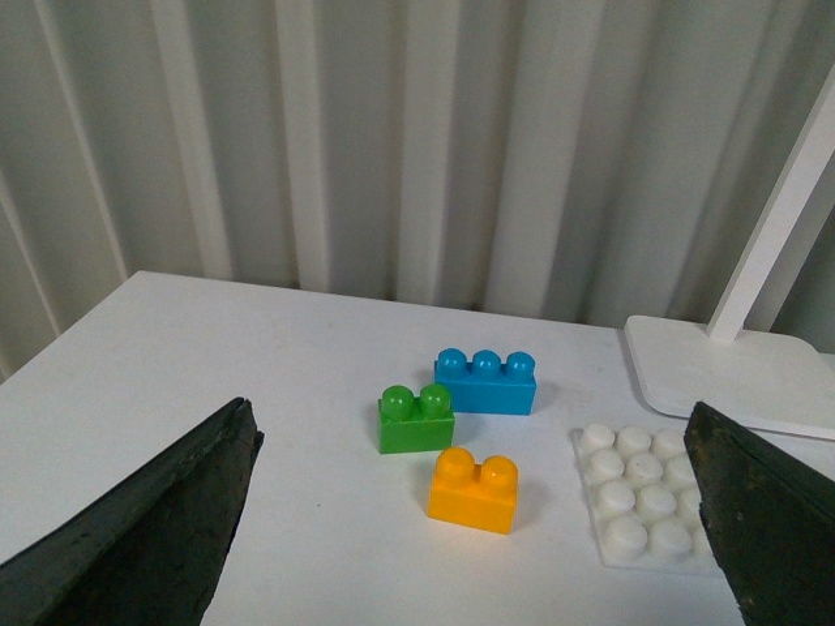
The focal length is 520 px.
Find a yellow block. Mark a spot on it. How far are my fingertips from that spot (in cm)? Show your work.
Where the fingertips would meet: at (468, 415), depth: about 10.2 cm
Yellow block: at (472, 491), depth: about 38.4 cm
Forward = object depth - fingertip depth = 38.4 - 10.2 = 28.2 cm
Right of the fingertips: about 3.2 cm
Down from the fingertips: about 10.7 cm
Total distance = sqrt(forward^2 + right^2 + down^2) = sqrt(28.2^2 + 3.2^2 + 10.7^2) = 30.3 cm
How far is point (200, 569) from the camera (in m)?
0.08
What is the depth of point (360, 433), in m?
0.48
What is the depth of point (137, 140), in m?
0.66
